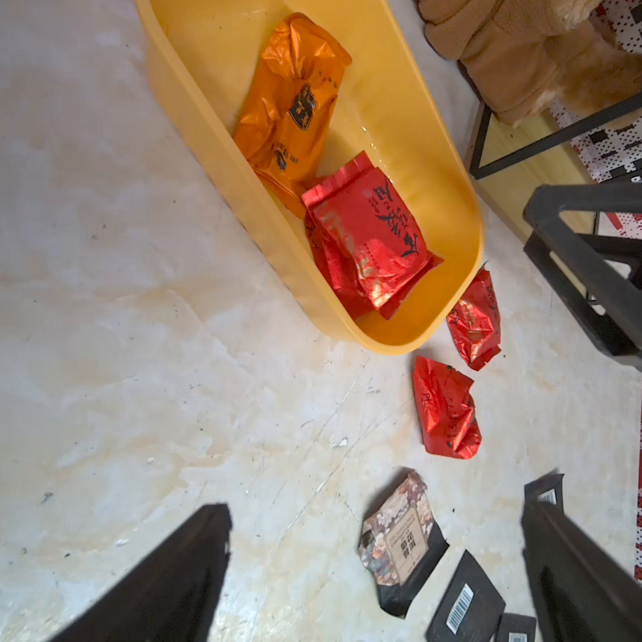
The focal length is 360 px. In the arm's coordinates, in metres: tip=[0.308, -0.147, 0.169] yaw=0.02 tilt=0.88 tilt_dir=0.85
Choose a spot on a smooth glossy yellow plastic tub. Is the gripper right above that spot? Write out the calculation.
Smooth glossy yellow plastic tub: at (206, 36)
Spot straight below the gripper: (208, 437)
Offset right in the picture ≈ -0.015 m
Offset up in the picture ≈ 0.237 m
Picture right, in the arm's axes = (cos(yaw), sin(yaw)) = (cos(0.02), sin(0.02)) = (1.000, 0.020)
Picture up, in the arm's axes = (-sin(yaw), cos(yaw)) = (-0.020, 1.000)
Move = offset right × picture right + offset up × picture up = -0.015 × (1.000, 0.020) + 0.237 × (-0.020, 1.000) = (-0.020, 0.237) m
Target = tip + move = (0.308, -0.147) + (-0.020, 0.237) = (0.288, 0.090) m
Distance to move = √((-0.020)² + 0.237²) = 0.238 m
Lined up (within 0.02 m)? 0.238 ≥ 0.02, so no
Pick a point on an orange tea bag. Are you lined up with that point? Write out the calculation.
Orange tea bag: at (281, 128)
Spot straight below the gripper: (208, 437)
Offset right in the picture ≈ 0.029 m
Offset up in the picture ≈ 0.186 m
Picture right, in the arm's axes = (cos(yaw), sin(yaw)) = (cos(0.02), sin(0.02)) = (1.000, 0.020)
Picture up, in the arm's axes = (-sin(yaw), cos(yaw)) = (-0.020, 1.000)
Move = offset right × picture right + offset up × picture up = 0.029 × (1.000, 0.020) + 0.186 × (-0.020, 1.000) = (0.025, 0.187) m
Target = tip + move = (0.308, -0.147) + (0.025, 0.187) = (0.333, 0.040) m
Distance to move = √(0.025² + 0.187²) = 0.189 m
Lined up (within 0.02 m)? 0.189 ≥ 0.02, so no
